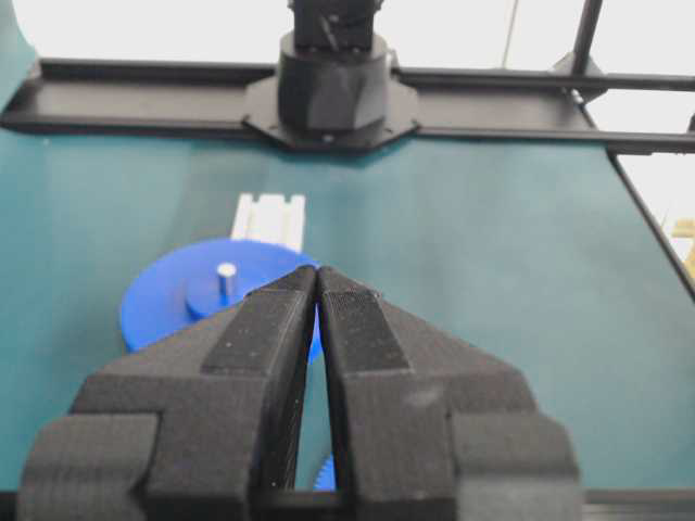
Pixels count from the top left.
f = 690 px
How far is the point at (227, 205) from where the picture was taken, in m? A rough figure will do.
0.68 m
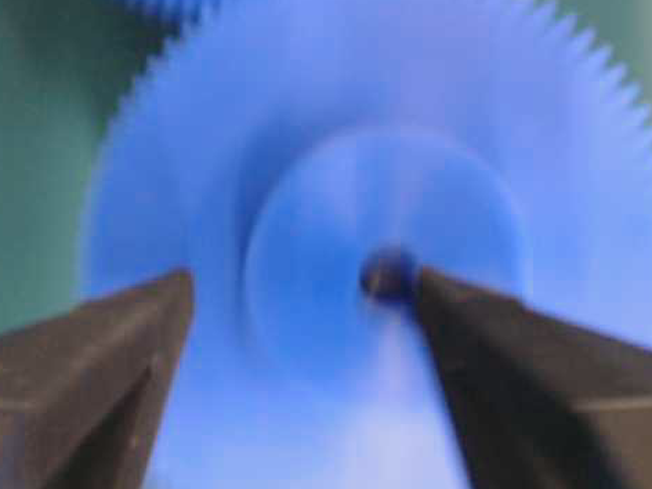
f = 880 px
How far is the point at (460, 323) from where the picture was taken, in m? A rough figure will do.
0.15 m
